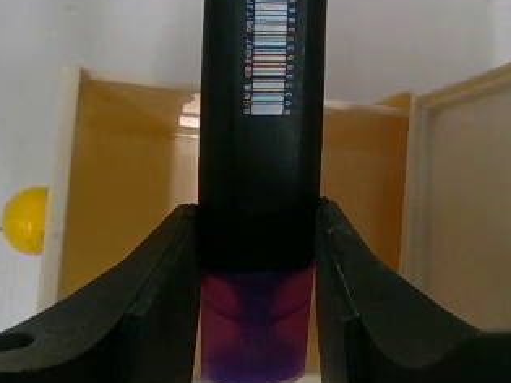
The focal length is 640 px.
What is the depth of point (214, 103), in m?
0.131
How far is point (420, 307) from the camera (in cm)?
8.6
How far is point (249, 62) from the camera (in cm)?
12.7
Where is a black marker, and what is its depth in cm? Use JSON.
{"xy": [265, 67], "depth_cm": 12.8}
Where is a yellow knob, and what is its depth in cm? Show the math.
Position in the image: (23, 219)
Endpoints: (20, 252), (26, 188)
Span in pixels = sqrt((26 - 20)^2 + (252 - 188)^2) = 64 px
Real span: about 1.8 cm
Distance from the camera = focal length * real span / span in pixels = 640 * 1.8 / 64 = 18.0 cm
